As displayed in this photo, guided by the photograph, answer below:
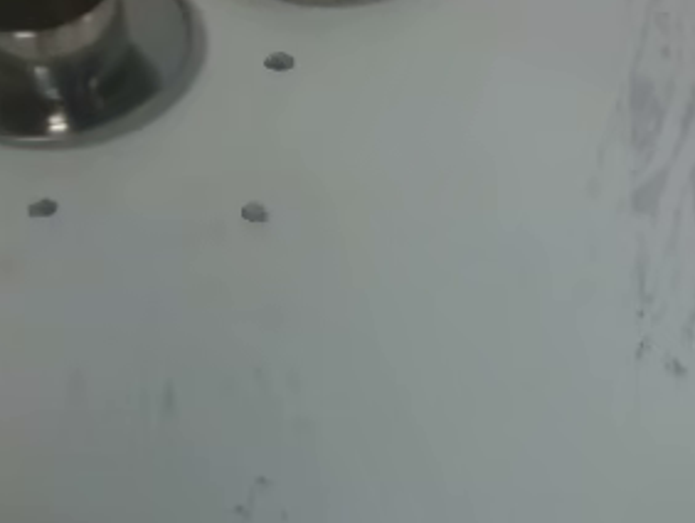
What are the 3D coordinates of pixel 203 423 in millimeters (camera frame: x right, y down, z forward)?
(-42, 47, 433)

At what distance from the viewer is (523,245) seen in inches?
18.52

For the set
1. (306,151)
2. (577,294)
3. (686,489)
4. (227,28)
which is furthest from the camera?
(227,28)

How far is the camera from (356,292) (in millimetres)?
462

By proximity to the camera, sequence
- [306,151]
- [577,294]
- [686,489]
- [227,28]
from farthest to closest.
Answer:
1. [227,28]
2. [306,151]
3. [577,294]
4. [686,489]

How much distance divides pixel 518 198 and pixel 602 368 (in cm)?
7.1

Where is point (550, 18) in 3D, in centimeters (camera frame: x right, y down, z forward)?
(7.3, -8.6, 53.8)

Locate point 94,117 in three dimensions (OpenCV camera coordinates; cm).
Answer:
(-8.6, -4.9, 50.8)

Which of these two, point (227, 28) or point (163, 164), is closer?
point (163, 164)

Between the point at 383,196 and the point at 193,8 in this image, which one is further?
the point at 193,8

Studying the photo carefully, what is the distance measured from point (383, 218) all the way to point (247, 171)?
5.1 cm

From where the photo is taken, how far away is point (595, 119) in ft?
1.652

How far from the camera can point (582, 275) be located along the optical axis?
0.461 m

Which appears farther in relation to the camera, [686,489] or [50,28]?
[50,28]

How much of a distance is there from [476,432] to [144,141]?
0.163m

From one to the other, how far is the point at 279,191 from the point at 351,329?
2.48 inches

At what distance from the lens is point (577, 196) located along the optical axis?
482mm

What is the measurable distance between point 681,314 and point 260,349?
0.128 metres

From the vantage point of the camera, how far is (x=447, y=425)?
0.428m

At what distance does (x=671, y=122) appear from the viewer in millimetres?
501

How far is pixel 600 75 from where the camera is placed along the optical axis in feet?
1.697

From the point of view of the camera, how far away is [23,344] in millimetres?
456

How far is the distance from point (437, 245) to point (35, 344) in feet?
0.424
